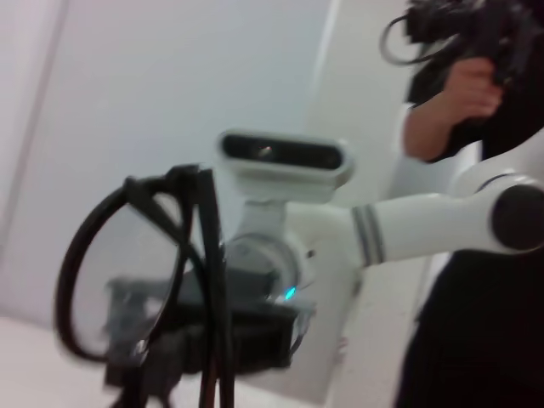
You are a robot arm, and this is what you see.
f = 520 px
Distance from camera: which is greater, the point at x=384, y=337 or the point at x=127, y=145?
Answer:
the point at x=384, y=337
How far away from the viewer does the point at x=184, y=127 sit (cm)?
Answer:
78.1 cm
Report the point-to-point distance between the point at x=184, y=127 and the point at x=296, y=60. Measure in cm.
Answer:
20.0 cm
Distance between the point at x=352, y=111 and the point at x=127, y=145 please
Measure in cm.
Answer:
107.4 cm
